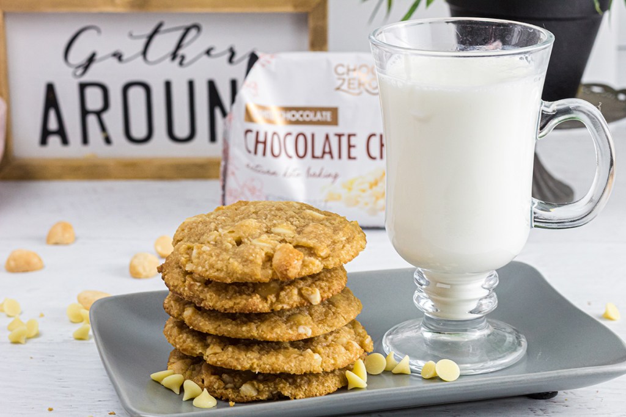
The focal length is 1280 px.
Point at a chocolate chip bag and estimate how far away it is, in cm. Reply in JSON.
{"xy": [308, 135], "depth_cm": 72.7}
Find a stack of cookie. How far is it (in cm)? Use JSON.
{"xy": [264, 301], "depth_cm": 49.3}
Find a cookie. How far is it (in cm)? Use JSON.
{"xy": [274, 351], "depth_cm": 49.9}
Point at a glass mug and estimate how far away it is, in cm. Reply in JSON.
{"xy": [469, 173], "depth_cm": 51.8}
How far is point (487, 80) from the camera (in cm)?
50.7
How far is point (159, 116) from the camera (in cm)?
84.4
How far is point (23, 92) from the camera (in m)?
0.838
